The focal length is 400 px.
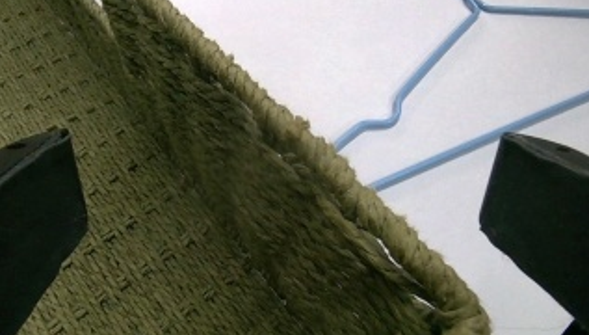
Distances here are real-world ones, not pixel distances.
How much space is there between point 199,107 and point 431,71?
0.699ft

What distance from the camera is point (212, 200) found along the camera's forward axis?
18.9cm

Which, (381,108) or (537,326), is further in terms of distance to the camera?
(381,108)

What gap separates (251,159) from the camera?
11.1 centimetres

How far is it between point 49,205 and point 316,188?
5.3 centimetres

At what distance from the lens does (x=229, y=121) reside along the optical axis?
0.110m

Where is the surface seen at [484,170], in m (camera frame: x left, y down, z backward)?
(-0.112, 0.002, -0.249)

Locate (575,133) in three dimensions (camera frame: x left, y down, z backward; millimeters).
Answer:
(-182, -22, -279)

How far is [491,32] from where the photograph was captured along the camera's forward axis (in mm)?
323

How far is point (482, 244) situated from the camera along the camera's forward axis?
0.721ft

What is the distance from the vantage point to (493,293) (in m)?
0.205

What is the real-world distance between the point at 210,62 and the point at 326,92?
0.173 metres

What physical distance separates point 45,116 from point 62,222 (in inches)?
6.86

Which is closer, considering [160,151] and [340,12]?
[160,151]

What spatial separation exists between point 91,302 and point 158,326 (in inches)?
1.26

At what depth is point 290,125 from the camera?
8.5 centimetres

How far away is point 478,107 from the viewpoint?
27.8 cm

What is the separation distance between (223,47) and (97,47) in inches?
3.14

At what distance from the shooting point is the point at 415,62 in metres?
0.292

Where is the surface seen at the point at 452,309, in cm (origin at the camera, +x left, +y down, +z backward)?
(-2.7, 2.4, -7.0)

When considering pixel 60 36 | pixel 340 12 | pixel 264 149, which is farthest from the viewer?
pixel 340 12

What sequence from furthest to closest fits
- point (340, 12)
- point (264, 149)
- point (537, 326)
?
point (340, 12) > point (537, 326) > point (264, 149)
